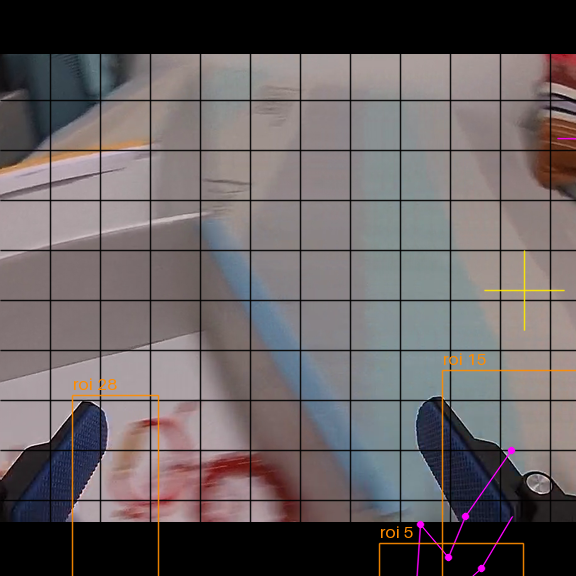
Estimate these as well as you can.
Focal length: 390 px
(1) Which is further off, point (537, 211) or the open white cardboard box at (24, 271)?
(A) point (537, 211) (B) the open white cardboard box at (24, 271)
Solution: (A) point (537, 211)
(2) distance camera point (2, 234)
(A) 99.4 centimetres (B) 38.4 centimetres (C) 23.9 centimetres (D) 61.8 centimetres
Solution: (B) 38.4 centimetres
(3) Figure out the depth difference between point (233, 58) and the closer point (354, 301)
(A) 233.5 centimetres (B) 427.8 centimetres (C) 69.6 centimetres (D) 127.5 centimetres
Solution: (C) 69.6 centimetres
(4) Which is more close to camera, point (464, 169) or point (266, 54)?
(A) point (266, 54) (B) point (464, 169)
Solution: (B) point (464, 169)
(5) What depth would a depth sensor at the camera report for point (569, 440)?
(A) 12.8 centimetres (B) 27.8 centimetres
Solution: (B) 27.8 centimetres
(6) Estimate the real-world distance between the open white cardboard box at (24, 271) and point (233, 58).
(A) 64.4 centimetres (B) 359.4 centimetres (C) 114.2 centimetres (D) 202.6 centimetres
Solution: (C) 114.2 centimetres
